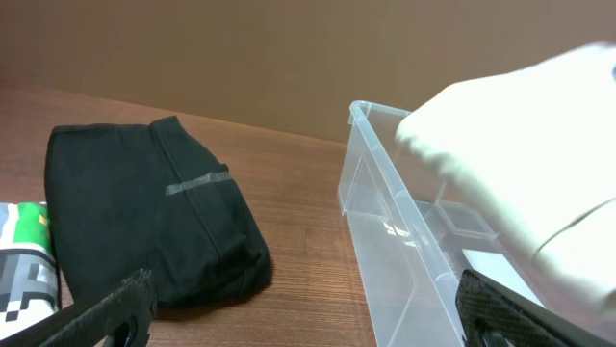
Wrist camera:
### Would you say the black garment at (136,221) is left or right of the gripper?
Left

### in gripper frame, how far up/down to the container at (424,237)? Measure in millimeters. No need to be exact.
52 millimetres down

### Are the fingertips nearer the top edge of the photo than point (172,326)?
Yes

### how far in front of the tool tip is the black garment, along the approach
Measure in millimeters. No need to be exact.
Approximately 160 millimetres

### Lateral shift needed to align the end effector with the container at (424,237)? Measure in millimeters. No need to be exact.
75 millimetres right

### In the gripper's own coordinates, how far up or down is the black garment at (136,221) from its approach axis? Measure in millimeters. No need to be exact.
88 millimetres down

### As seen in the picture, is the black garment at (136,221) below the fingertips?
No

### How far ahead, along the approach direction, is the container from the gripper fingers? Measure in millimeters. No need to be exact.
Approximately 91 millimetres

